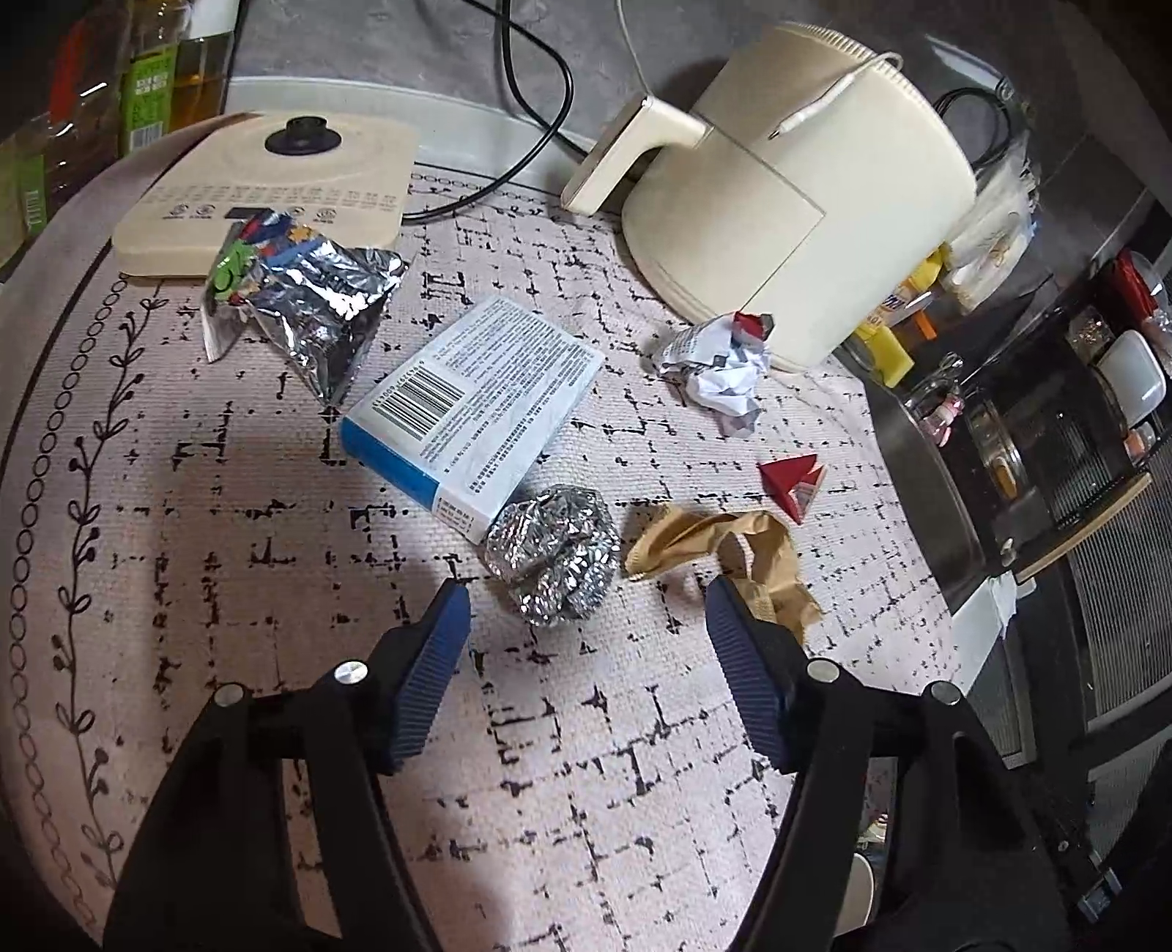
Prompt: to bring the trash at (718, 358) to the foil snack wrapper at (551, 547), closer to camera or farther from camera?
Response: closer

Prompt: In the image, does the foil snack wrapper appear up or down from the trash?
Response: down

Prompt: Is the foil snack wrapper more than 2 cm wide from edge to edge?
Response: yes

